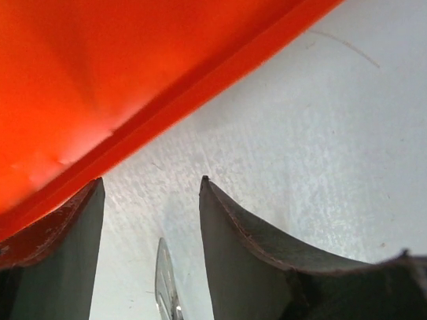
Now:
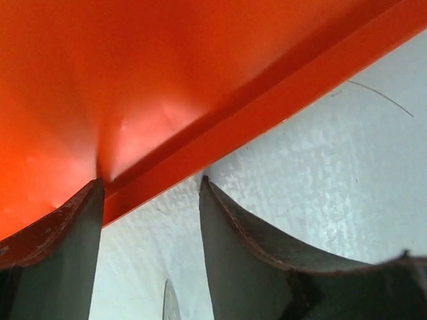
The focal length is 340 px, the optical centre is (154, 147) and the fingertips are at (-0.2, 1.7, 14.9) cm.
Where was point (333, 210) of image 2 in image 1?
[313, 163]
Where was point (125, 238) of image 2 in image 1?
[123, 195]
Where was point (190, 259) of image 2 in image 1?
[183, 217]
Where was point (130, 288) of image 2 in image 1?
[127, 249]
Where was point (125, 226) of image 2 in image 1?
[123, 181]
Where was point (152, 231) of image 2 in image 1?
[147, 187]
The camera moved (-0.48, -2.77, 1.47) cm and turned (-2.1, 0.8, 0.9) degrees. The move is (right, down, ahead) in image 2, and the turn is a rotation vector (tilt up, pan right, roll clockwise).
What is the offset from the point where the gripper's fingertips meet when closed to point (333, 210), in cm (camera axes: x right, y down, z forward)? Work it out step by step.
Match in image 1: (313, 163)
Lens distortion: small
Corrected for the turn = (313, 163) rotated by (2.1, -0.8, -0.9) degrees = (307, 148)
Shift in y = 148 - 210 = -62 px
Pixels from centre = 148 - 147 = 1 px
Depth = (focal length · move down - pixels from centre · move ahead) / shift = (340 · (-2.77) - 1 · 1.47) / (-62) = (-941.8 - 1.47) / (-62) = -943.27 / (-62) = 15.2 cm
Right of the camera = (x - centre x) · depth / focal length = (333 - 154) · 15.2 / 340 = 8.0 cm
Down from the camera = (y - centre y) · depth / focal length = (210 - 147) · 15.2 / 340 = 2.8 cm
From the fingertips = (right, down, depth) - fingertips = (8.0, 2.8, 15.2) - (-0.2, 1.7, 14.9) = (8.2, 1.1, 0.3) cm
If I closed now, would that point be between the fingertips? no
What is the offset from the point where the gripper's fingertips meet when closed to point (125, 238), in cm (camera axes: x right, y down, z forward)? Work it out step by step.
Match in image 1: (123, 195)
Lens distortion: small
Corrected for the turn = (123, 195) rotated by (2.1, -0.8, -0.9) degrees = (119, 183)
Shift in y = 183 - 238 = -55 px
Pixels from centre = 183 - 147 = 36 px
Depth = (focal length · move down - pixels from centre · move ahead) / shift = (340 · (-2.77) - 36 · 1.47) / (-55) = (-941.8 - 52.92) / (-55) = -994.72 / (-55) = 18.1 cm
Right of the camera = (x - centre x) · depth / focal length = (125 - 154) · 18.1 / 340 = -1.5 cm
Down from the camera = (y - centre y) · depth / focal length = (238 - 147) · 18.1 / 340 = 4.8 cm
From the fingertips = (right, down, depth) - fingertips = (-1.5, 4.8, 18.1) - (-0.2, 1.7, 14.9) = (-1.3, 3.1, 3.2) cm
If I closed now, would that point be between the fingertips? no
